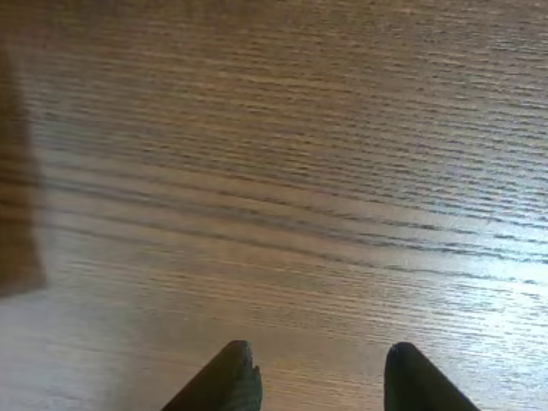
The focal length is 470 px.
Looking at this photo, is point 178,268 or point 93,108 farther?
point 178,268

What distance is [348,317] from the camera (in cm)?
19.6

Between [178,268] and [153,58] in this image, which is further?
[178,268]

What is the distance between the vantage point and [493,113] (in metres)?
0.14

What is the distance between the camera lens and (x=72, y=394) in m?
0.26

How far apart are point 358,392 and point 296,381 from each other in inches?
1.16

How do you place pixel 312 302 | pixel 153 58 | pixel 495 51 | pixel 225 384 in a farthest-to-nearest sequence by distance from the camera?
1. pixel 312 302
2. pixel 153 58
3. pixel 495 51
4. pixel 225 384

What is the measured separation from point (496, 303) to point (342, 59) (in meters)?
0.11

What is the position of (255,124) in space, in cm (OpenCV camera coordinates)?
(-0.6, -2.8, 16.0)

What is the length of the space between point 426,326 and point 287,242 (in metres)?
0.07

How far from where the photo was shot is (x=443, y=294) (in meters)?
0.18

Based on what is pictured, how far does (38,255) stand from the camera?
20.9 cm

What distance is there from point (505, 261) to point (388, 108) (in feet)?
0.25

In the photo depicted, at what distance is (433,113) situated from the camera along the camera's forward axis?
0.15 m

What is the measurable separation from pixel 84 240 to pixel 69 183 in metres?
0.03

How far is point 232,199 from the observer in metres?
0.18

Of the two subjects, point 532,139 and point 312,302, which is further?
point 312,302

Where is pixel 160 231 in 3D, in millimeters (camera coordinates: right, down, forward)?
(-44, 10, 191)

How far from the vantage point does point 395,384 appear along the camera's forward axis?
0.09 m

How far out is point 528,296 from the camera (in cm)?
17.5

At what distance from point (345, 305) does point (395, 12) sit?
0.376ft

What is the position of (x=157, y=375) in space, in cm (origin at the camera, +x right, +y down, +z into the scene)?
(-5.6, 8.3, 23.5)

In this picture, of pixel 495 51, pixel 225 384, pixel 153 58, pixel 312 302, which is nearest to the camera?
pixel 225 384
